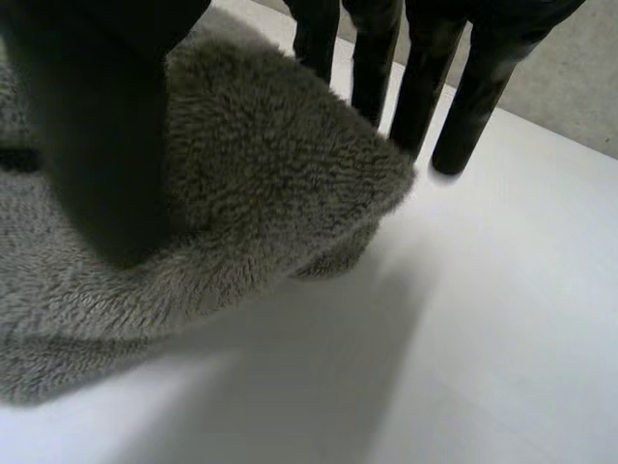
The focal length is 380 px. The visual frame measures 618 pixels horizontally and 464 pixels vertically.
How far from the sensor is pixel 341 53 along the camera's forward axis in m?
0.59

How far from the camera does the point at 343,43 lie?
639 mm

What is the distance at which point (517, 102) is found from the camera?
0.57 meters

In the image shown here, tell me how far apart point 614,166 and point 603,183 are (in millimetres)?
83

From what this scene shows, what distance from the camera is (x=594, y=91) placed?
0.52 m

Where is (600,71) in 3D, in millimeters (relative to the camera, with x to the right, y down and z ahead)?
(398, -213, 509)

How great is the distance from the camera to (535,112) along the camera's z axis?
0.57 m

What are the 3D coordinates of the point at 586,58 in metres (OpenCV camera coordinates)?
(0.381, -0.231, 0.511)

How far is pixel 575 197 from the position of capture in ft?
1.30

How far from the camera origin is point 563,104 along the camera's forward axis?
54.6 centimetres

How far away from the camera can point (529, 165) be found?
1.392 feet

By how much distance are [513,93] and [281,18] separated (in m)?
0.40

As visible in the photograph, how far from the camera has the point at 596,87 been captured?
51.9cm

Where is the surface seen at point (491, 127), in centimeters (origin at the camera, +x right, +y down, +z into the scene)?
(24.4, -13.3, 49.6)
